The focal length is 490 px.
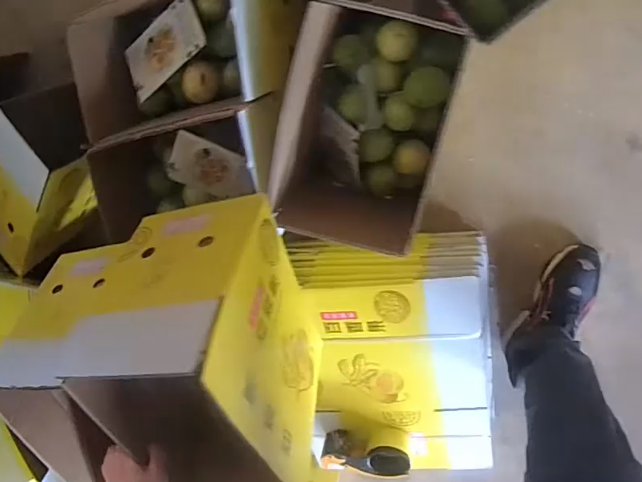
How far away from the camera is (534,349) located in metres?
0.676

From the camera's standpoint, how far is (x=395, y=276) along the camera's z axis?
731mm

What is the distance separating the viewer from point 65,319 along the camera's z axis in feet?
1.810

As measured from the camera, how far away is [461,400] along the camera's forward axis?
77.9 centimetres

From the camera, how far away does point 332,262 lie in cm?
77.1

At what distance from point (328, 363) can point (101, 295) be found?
1.363ft

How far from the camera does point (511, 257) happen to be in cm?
80.1

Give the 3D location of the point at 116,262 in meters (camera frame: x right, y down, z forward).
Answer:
(-0.256, 0.024, 0.564)

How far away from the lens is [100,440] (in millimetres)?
515

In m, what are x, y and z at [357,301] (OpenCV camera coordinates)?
(0.055, 0.091, 0.748)

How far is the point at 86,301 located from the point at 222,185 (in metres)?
0.266

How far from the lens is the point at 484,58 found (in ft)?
2.202

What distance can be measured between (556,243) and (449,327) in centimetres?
24.9

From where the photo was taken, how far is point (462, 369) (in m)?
0.740

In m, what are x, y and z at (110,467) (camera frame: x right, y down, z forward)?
(-0.271, 0.252, 0.498)
